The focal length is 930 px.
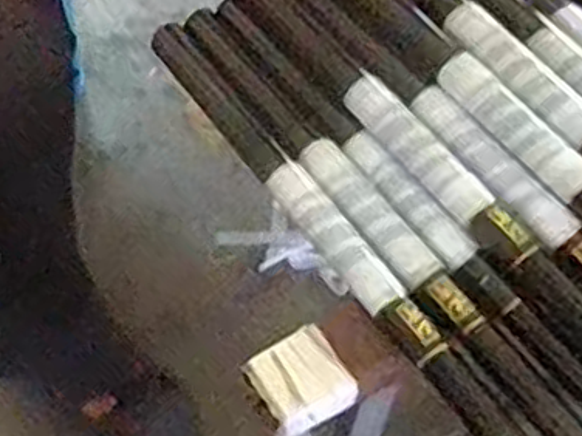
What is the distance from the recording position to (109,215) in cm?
104.7

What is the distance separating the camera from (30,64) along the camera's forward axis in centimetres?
78.3

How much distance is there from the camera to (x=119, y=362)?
849mm

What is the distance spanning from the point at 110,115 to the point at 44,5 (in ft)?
1.184

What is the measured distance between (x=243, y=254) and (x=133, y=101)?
25.8 cm

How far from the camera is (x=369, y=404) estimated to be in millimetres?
867

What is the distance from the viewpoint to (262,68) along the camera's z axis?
49.4cm

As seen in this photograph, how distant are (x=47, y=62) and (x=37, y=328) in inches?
9.59

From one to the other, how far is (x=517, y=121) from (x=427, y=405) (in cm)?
48.5

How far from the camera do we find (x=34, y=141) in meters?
0.803

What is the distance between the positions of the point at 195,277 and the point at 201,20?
0.534 m

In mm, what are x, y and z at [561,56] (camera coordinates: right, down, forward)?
(130, -78, 479)

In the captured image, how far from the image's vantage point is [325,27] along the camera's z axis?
0.489 metres

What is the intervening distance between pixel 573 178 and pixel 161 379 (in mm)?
518

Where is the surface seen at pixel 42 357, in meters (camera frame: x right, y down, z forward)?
(-0.232, 0.131, 0.841)

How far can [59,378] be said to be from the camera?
846 mm

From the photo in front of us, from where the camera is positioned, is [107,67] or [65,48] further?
[107,67]

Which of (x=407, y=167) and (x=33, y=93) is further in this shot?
(x=33, y=93)

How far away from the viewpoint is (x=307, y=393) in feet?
1.320

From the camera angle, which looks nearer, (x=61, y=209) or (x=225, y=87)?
(x=225, y=87)

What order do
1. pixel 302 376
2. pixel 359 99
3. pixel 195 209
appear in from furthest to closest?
pixel 195 209
pixel 359 99
pixel 302 376

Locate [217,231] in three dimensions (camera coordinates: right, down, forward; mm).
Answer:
(-84, 15, 1048)

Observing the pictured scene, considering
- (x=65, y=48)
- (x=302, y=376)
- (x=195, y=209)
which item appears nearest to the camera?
(x=302, y=376)
